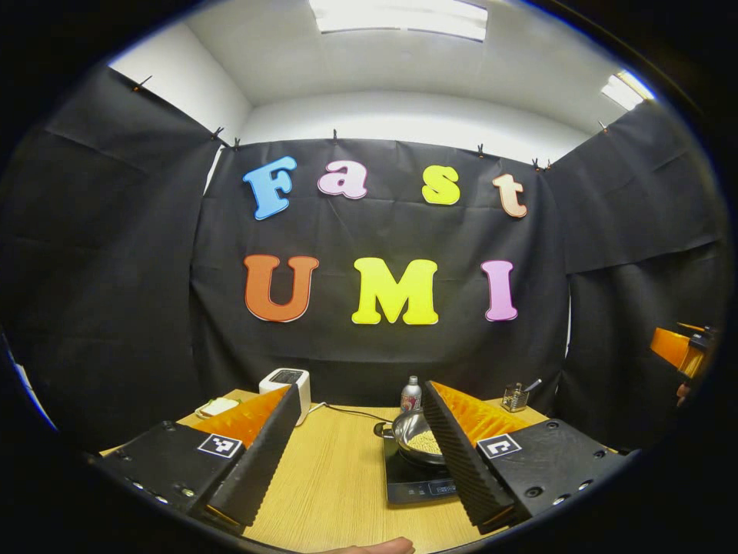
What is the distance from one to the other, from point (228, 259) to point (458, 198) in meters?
1.101

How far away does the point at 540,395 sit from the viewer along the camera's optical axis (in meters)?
0.773

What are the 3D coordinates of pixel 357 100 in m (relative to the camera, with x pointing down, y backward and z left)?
(-1.534, -1.423, 0.091)

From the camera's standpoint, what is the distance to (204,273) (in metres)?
0.884

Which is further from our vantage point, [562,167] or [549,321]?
[562,167]

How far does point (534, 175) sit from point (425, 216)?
860mm

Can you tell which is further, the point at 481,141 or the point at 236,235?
the point at 481,141

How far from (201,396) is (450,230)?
1373 millimetres

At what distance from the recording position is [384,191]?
106.3 cm

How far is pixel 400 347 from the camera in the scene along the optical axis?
0.908 meters

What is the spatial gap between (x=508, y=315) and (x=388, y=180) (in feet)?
2.868

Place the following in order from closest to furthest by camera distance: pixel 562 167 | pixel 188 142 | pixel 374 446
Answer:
pixel 374 446
pixel 188 142
pixel 562 167

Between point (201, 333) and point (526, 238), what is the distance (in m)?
1.537

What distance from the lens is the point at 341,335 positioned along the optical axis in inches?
35.97

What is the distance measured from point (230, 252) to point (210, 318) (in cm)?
32.4

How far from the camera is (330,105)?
140.6cm

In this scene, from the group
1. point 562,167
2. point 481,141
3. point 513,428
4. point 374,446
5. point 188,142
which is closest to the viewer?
point 513,428

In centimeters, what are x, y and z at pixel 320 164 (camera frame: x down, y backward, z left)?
(-61.8, -106.2, 23.1)

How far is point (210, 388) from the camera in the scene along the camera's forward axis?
779mm

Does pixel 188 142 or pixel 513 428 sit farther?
pixel 188 142

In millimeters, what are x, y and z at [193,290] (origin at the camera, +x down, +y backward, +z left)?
(61, -862, 754)

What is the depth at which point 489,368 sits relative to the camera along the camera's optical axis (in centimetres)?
85.3

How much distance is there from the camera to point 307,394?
68.8 centimetres
